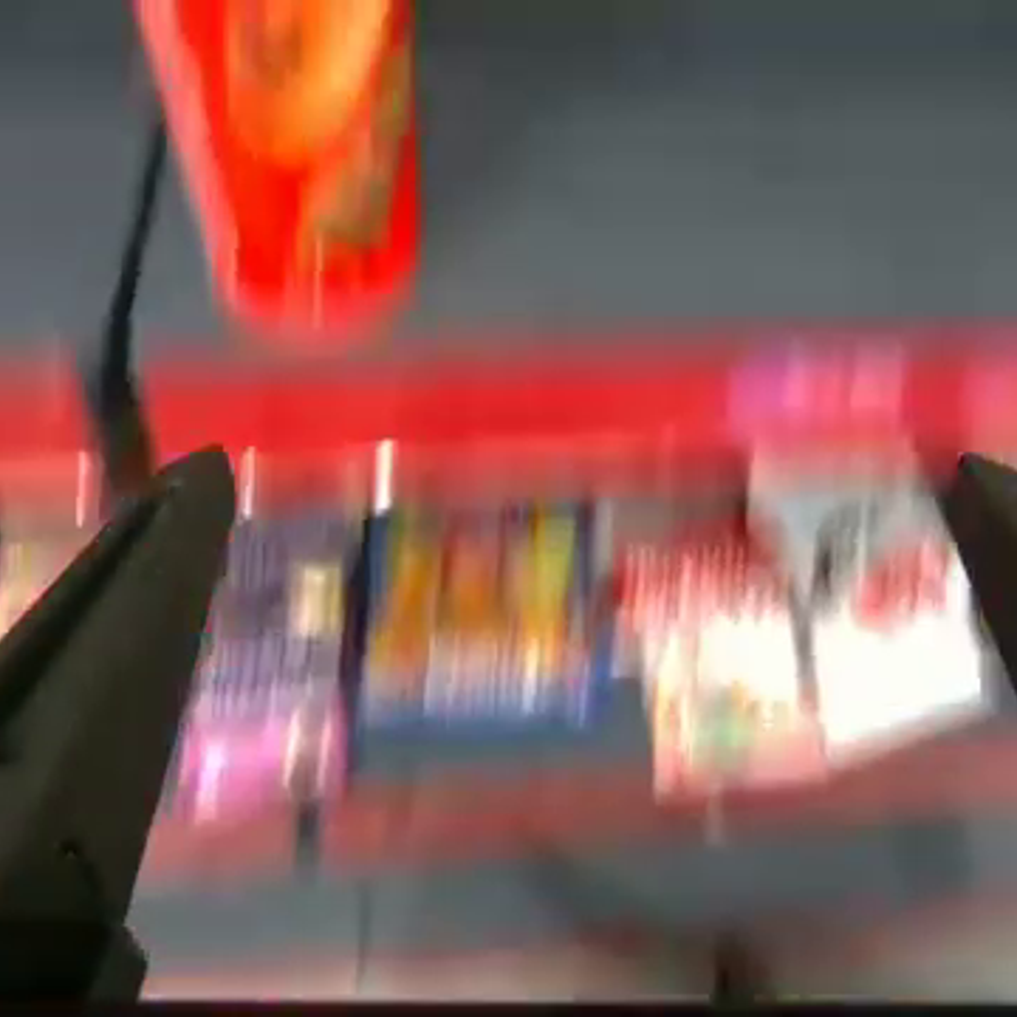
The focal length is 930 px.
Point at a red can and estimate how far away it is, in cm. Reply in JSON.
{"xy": [286, 72], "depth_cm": 20.7}
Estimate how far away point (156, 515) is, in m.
0.107
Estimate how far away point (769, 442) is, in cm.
28.5
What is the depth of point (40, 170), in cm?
32.4
